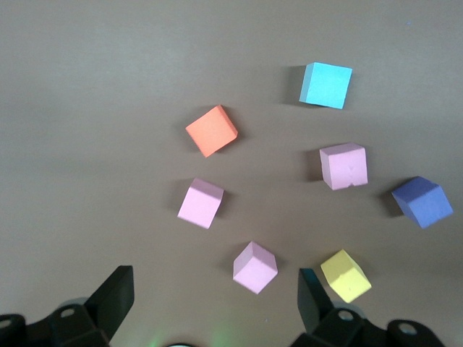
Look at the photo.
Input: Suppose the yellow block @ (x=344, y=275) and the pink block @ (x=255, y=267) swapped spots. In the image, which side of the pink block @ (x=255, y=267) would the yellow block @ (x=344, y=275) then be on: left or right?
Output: Left.
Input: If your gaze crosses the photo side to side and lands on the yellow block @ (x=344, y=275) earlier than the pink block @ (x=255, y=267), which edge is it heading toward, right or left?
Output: Left.
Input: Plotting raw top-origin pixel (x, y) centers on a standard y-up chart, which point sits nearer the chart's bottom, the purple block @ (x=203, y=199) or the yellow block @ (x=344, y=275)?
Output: The purple block.
